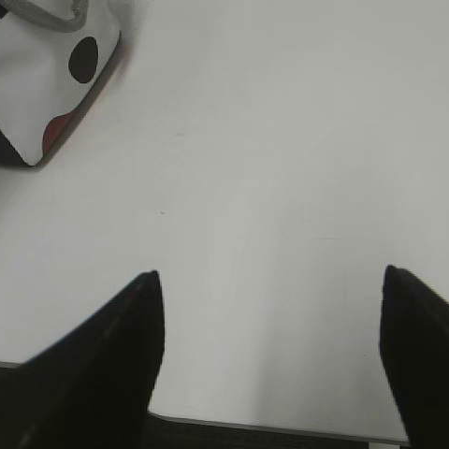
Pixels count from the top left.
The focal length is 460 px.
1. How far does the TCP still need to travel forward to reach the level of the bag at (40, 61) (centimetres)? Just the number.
33.5
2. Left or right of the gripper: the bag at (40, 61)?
left
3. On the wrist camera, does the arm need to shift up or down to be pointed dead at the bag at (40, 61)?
up
